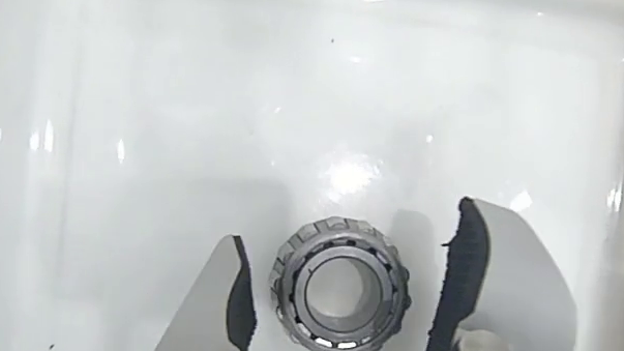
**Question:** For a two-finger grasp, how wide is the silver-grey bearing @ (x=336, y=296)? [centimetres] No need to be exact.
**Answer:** Something like 4 cm.

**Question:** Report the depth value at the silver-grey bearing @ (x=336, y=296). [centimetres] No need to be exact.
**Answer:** Maybe 14 cm.

